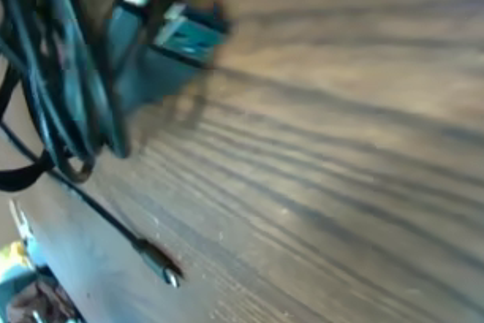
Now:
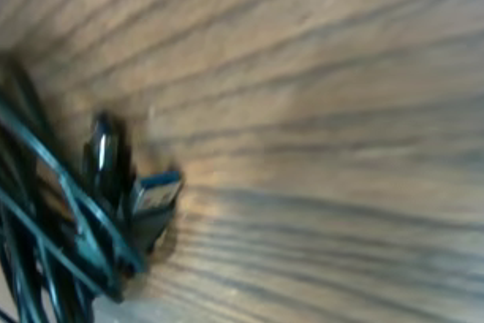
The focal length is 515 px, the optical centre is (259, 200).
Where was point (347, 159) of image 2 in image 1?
[466, 64]
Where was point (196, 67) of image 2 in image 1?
out of view
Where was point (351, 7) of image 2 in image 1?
out of view
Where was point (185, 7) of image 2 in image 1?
out of view
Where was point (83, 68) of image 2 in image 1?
out of view
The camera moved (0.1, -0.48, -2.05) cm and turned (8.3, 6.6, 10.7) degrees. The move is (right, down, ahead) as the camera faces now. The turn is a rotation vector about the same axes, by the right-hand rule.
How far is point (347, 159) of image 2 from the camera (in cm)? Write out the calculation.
Match in image 1: (466, 64)
Lens distortion: small
Without the rotation = (466, 64) rotated by (-8.3, -6.6, -10.7) degrees = (375, 116)
Disparity in y = 116 - 159 = -43 px
Pixels from centre = 116 - 200 = -84 px
Depth = (focal length * move down - pixels from centre * move ahead) / disparity = (515 * (-0.48) - (-84) * (-2.05)) / (-43) = (-247.2 - 172.2) / (-43) = -419.4 / (-43) = 9.8 cm
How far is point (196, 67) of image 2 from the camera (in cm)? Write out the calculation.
Match in image 1: out of view, so can't triangulate
Estimated depth ~ 11.4 cm
